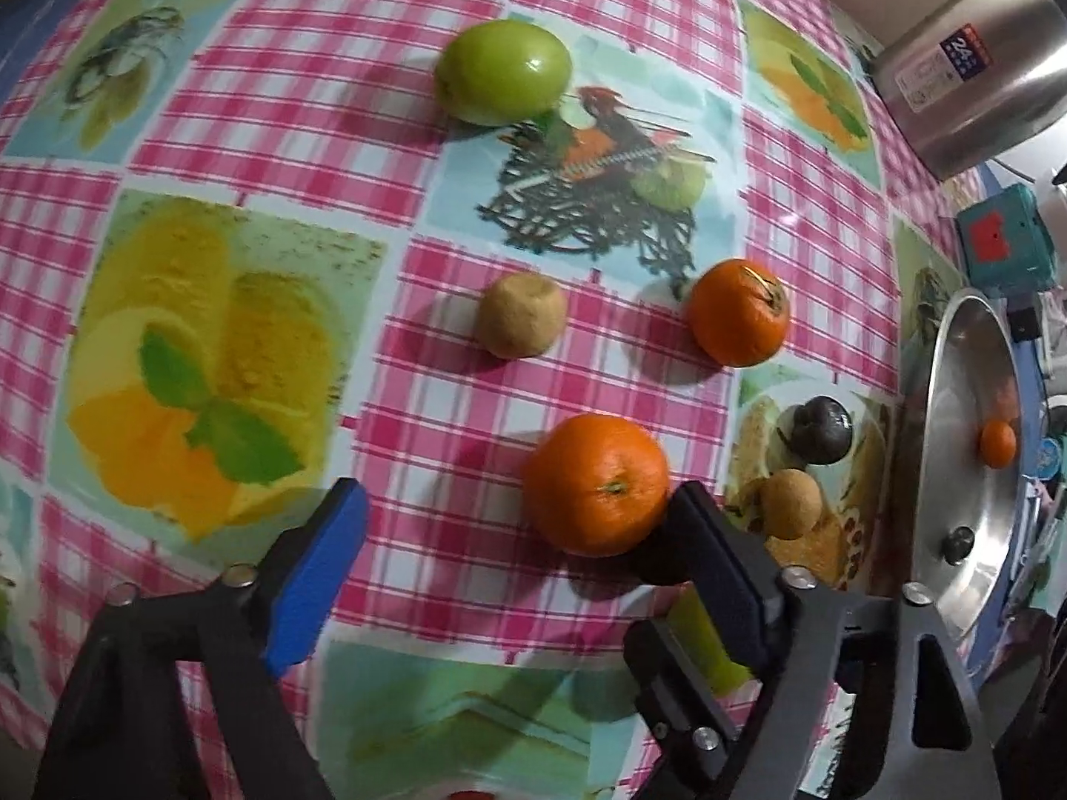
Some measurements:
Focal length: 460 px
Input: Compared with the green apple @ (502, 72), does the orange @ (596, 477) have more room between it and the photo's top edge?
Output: Yes
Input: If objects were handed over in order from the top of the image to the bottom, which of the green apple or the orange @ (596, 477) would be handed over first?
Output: The green apple
